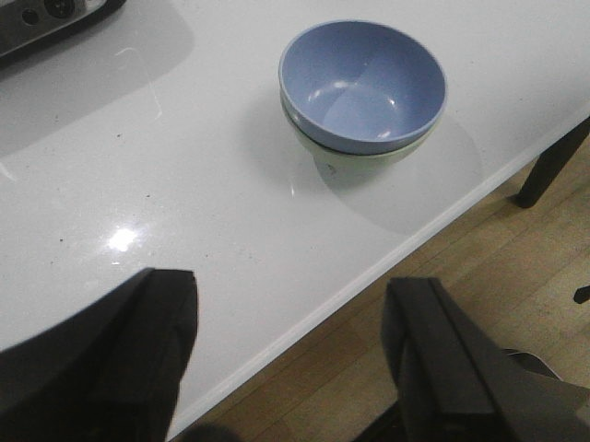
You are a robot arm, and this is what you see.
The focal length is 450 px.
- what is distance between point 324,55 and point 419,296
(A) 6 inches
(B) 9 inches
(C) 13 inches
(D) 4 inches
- (C) 13 inches
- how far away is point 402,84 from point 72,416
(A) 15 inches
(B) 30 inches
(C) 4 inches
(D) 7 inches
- (A) 15 inches
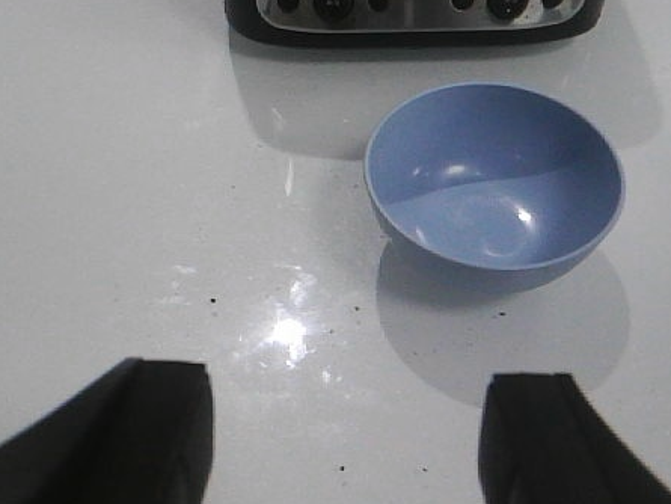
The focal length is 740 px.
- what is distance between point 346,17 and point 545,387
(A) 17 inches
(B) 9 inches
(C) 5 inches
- (A) 17 inches
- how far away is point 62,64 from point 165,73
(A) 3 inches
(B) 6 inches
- (A) 3 inches
